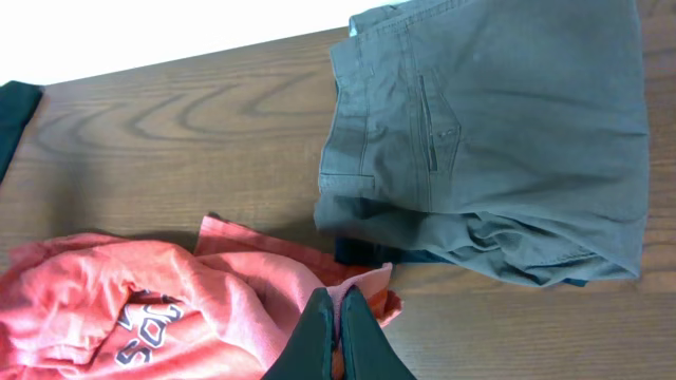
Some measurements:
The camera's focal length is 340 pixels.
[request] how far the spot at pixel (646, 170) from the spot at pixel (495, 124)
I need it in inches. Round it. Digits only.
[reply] 4
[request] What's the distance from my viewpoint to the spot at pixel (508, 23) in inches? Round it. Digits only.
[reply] 11
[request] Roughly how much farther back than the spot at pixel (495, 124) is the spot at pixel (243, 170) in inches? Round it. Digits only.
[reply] 6
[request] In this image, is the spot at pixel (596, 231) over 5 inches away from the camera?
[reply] Yes
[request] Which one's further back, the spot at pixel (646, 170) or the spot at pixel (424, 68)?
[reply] spot at pixel (424, 68)
